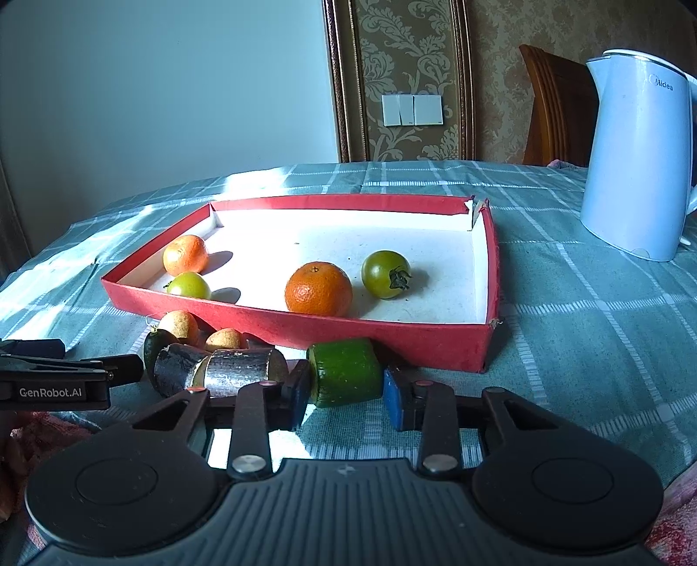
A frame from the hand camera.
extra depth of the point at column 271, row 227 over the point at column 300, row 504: 31.4 cm
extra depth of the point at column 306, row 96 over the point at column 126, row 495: 72.3 cm
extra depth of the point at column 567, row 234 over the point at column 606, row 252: 4.0 cm
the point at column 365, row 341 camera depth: 15.7 cm
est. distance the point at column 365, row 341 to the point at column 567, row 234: 28.9 cm
